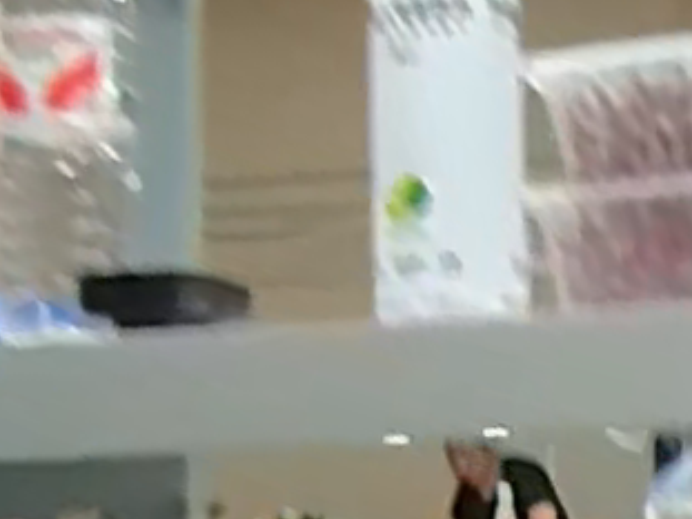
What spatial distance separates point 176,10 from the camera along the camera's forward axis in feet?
3.323

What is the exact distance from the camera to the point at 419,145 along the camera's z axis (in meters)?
0.633

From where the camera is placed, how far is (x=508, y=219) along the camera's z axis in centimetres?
64.4

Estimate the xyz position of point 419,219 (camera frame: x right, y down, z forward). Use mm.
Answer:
(31, -17, 636)

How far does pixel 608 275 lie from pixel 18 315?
281 millimetres

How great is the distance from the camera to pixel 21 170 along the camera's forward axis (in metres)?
0.746

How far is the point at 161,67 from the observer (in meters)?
1.004

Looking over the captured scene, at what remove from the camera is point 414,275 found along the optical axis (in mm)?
632

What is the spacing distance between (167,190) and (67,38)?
0.976 feet

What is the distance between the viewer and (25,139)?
29.17 inches

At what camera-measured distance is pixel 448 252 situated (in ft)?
2.052

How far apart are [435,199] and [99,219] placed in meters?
0.183

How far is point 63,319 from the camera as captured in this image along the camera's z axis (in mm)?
761

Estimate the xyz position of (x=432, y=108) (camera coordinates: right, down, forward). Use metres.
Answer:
(0.037, -0.064, 0.630)

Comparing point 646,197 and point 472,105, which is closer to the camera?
point 472,105

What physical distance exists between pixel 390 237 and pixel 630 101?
0.493 feet

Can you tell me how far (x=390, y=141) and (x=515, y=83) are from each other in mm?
64

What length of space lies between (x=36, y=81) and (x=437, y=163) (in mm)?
214

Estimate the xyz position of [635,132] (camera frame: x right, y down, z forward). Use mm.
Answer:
(141, -62, 712)
